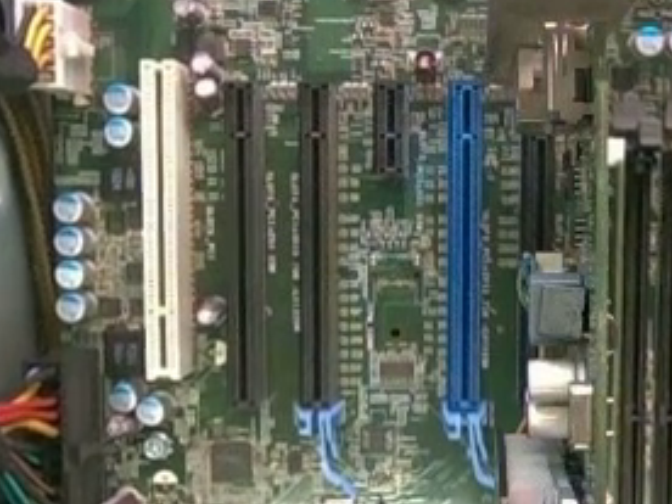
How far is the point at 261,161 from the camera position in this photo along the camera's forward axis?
10.82 inches

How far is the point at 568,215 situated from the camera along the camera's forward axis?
26.4cm

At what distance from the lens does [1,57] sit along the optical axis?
0.765 feet

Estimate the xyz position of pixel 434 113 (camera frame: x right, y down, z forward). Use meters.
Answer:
(0.028, -0.039, 0.269)

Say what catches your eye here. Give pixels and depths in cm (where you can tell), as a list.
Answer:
- motherboard [351, 320]: 27.5 cm
- gpu [544, 320]

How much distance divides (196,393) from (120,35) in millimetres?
102

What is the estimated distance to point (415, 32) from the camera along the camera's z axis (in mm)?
269

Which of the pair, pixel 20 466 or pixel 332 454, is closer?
pixel 20 466

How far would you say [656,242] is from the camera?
10.33 inches

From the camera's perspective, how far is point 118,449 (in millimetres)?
284

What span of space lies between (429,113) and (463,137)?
1.5cm

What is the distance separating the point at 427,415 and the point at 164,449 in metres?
0.075

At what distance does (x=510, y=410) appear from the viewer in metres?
0.269

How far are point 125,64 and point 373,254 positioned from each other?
86mm

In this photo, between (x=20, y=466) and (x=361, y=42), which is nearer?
(x=20, y=466)

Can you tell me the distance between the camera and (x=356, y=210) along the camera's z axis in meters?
0.274

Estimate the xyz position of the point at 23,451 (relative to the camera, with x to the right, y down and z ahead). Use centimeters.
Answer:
(-7.7, 5.0, 25.5)
